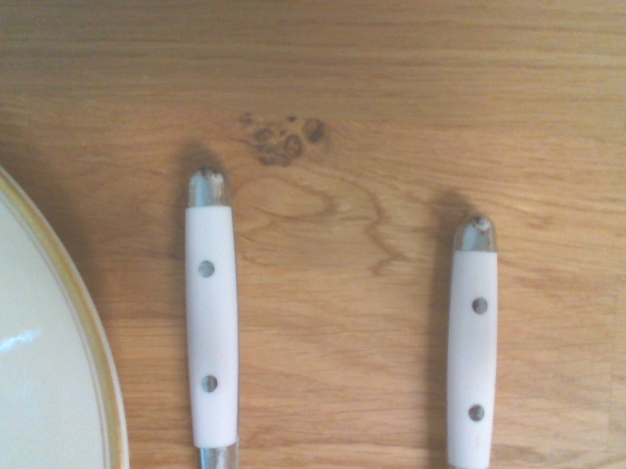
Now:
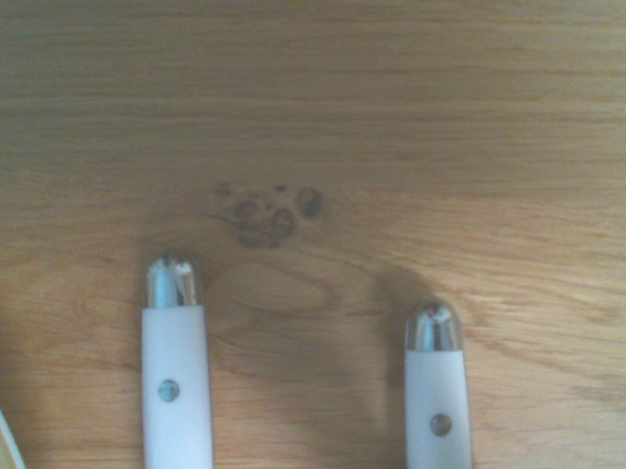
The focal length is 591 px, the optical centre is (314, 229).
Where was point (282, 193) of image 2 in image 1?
[292, 123]
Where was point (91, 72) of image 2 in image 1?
[140, 23]
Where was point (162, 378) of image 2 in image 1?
[201, 260]
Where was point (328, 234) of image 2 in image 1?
[328, 156]
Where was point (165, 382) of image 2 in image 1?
[204, 262]
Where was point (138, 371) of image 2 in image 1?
[180, 258]
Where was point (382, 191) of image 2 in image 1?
[372, 122]
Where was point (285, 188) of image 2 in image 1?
[295, 118]
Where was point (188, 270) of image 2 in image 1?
[220, 179]
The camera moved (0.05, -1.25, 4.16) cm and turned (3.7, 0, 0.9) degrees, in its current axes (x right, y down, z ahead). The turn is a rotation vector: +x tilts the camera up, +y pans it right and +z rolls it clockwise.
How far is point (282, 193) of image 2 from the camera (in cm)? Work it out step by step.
In image 1: (292, 123)
Lens distortion: small
With the camera's turn undone = (292, 123) rotated by (-3.7, 0, -0.9) degrees = (291, 162)
Parallax in y = 162 − 193 = -31 px
Pixels from centre = 162 − 229 = -67 px
Depth = (focal length × move down − pixels from centre × move ahead) ÷ parallax = (591 × (-1.25) − (-67) × 4.16) ÷ (-31) = (-738.75 − (-278.72)) ÷ (-31) = -460.03 ÷ (-31) = 14.8 cm
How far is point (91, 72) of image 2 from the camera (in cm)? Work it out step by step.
In image 1: (140, 23)
Lens distortion: small
With the camera's turn undone = (140, 23) rotated by (-3.7, 0, -0.9) degrees = (141, 68)
Parallax in x = 141 − 91 = 50 px
Pixels from centre = 141 − 314 = -173 px
Depth = (focal length × move right − pixels from centre × move ahead) ÷ parallax = (591 × 0.05 − (-173) × 4.16) ÷ 50 = (29.55 − (-719.68)) ÷ 50 = 749.23 ÷ 50 = 15.0 cm
